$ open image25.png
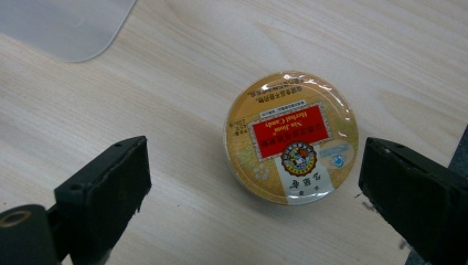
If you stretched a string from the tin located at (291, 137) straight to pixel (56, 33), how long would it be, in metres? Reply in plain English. distance from the tin located at (291, 137) to pixel (56, 33) is roughly 0.159 meters
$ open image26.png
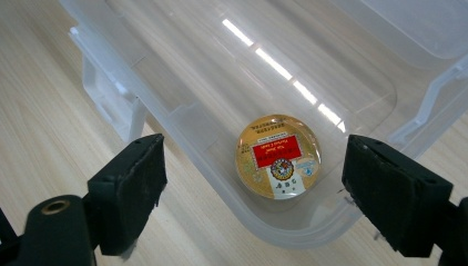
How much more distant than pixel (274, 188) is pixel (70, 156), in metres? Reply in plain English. The additional distance from the camera to pixel (70, 156), beyond pixel (274, 188), is 0.046 meters.
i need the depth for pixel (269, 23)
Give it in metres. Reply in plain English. The distance between the lens and pixel (269, 23) is 0.255 meters.
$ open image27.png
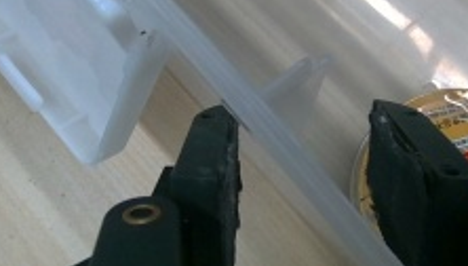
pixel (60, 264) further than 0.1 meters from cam Yes
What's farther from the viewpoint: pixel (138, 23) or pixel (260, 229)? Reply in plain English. Of pixel (138, 23) and pixel (260, 229), the one sitting further away is pixel (260, 229).
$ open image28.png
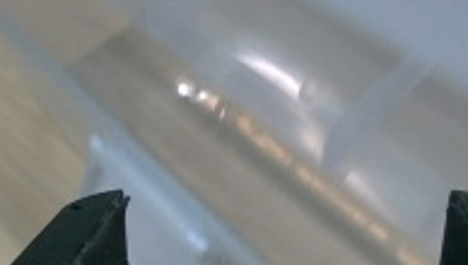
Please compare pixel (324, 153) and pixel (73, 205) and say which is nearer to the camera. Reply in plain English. Of the two, pixel (324, 153) and pixel (73, 205), the one nearest the camera is pixel (73, 205).
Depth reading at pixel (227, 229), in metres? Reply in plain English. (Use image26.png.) The range from the camera to pixel (227, 229) is 0.209 meters.
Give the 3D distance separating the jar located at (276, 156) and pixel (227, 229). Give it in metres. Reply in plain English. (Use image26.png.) The Euclidean distance from the jar located at (276, 156) to pixel (227, 229) measures 0.078 meters.
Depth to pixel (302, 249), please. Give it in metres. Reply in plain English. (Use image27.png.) Pixel (302, 249) lies at roughly 0.168 meters from the camera.
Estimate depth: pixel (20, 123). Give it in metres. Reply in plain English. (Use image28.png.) Pixel (20, 123) appears at a camera distance of 0.318 meters.
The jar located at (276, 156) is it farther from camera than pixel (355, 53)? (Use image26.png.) No
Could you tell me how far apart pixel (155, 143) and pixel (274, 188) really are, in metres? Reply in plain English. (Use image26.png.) Measured point to point, pixel (155, 143) and pixel (274, 188) are 0.124 meters apart.
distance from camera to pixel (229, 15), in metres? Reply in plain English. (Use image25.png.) Measured from the camera, pixel (229, 15) is 0.152 meters away.
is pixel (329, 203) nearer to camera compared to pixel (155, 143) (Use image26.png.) No
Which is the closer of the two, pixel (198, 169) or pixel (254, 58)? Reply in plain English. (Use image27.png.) For pixel (198, 169) versus pixel (254, 58), closer to the camera is pixel (198, 169).
